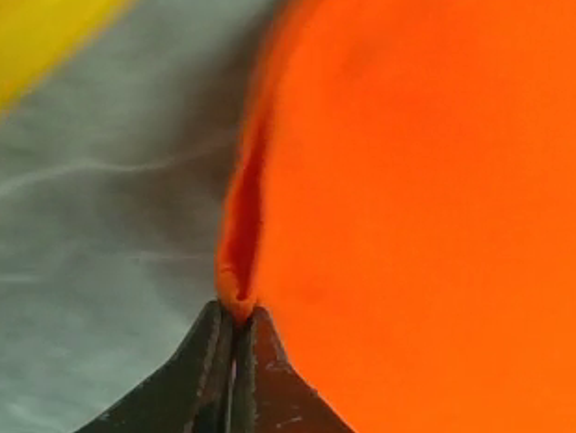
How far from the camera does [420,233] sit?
0.25 metres

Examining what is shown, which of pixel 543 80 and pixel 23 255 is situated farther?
pixel 543 80

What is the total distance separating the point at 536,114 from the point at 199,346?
0.589ft

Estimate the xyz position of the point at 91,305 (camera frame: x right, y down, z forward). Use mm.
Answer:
(-60, 27, 220)

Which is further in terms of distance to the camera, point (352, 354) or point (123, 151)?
point (352, 354)

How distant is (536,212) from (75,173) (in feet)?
0.55

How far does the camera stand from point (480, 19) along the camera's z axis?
0.23 m

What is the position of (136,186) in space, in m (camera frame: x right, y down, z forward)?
(-0.044, -0.009, 0.211)

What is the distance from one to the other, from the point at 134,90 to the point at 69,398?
10.3cm

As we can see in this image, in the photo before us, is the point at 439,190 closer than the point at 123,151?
No

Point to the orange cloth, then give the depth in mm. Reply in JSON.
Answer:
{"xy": [571, 118], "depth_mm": 261}

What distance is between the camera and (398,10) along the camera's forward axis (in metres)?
0.22

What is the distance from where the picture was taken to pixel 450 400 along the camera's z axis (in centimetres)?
28.9

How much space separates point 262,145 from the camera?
0.22 meters

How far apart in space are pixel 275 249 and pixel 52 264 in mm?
67

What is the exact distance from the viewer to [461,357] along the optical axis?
282 millimetres

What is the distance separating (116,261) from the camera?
0.714 feet

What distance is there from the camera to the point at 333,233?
0.23 meters
